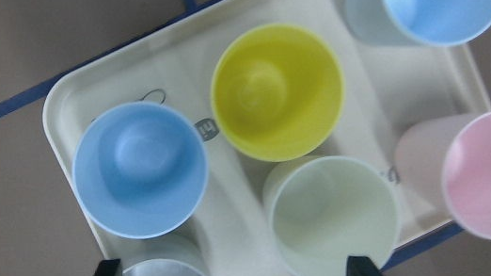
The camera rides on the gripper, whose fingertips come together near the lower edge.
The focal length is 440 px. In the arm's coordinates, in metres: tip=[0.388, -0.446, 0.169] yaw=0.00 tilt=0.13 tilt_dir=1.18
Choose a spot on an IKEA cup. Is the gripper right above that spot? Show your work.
IKEA cup: at (277, 82)
Going straight down, the gripper lands at: (207, 194)
Offset right in the picture ≈ 0.049 m
Offset up in the picture ≈ 0.081 m
Picture right, in the arm's axes = (cos(yaw), sin(yaw)) = (cos(0.00), sin(0.00)) = (1.000, 0.000)
Picture up, in the arm's axes = (-sin(yaw), cos(yaw)) = (0.000, 1.000)
Move = offset right · picture right + offset up · picture up = 0.049 · (1.000, 0.000) + 0.081 · (0.000, 1.000) = (0.049, 0.081) m
New position = tip + move = (0.388, -0.446) + (0.049, 0.081) = (0.437, -0.365) m
Length of the move = √(0.049² + 0.081²) = 0.095 m
Lined up (within 0.02 m)? 0.095 ≥ 0.02, so no
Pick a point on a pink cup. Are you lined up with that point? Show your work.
Pink cup: at (446, 156)
Going straight down, the gripper lands at: (207, 194)
Offset right in the picture ≈ 0.134 m
Offset up in the picture ≈ 0.031 m
Picture right, in the arm's axes = (cos(yaw), sin(yaw)) = (cos(0.00), sin(0.00)) = (1.000, 0.000)
Picture up, in the arm's axes = (-sin(yaw), cos(yaw)) = (0.000, 1.000)
Move = offset right · picture right + offset up · picture up = 0.134 · (1.000, 0.000) + 0.031 · (0.000, 1.000) = (0.134, 0.031) m
New position = tip + move = (0.388, -0.446) + (0.134, 0.031) = (0.522, -0.415) m
Length of the move = √(0.134² + 0.031²) = 0.138 m
Lined up (within 0.02 m)? 0.138 ≥ 0.02, so no
